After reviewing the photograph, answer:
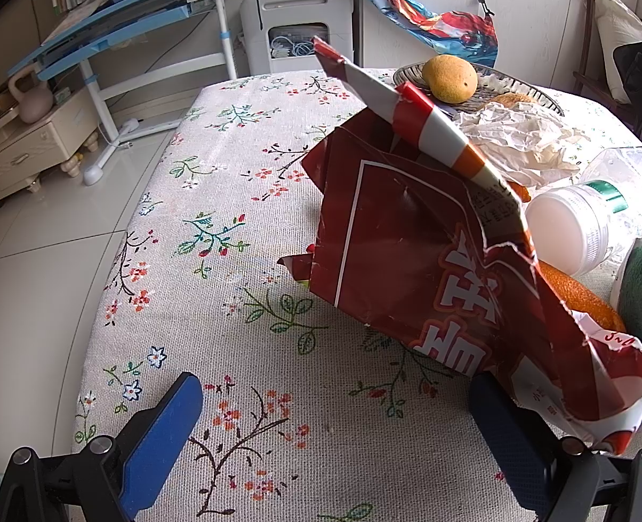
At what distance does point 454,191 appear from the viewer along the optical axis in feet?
0.23

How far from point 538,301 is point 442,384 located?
0.195ft

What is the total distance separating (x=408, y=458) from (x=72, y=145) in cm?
150.0

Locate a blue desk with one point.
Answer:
[122,11]

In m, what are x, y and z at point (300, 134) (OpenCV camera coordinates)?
(-0.014, -0.086, 0.212)

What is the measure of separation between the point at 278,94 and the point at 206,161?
104 millimetres

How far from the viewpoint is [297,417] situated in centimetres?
10.5

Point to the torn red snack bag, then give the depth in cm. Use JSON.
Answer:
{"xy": [416, 256], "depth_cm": 8.6}

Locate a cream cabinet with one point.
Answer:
(10, 161)

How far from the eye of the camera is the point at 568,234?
0.11 meters

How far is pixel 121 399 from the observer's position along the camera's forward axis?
108mm

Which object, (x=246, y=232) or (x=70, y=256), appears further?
(x=70, y=256)

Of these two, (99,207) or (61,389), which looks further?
(99,207)

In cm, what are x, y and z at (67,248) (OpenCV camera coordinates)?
(-80.6, -5.5, 81.6)

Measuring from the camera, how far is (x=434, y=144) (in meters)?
0.06

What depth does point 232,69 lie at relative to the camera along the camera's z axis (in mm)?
981

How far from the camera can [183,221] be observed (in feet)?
0.54

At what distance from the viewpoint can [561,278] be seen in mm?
106

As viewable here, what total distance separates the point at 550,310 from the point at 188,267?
0.471 ft

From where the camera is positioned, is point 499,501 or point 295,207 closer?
point 499,501
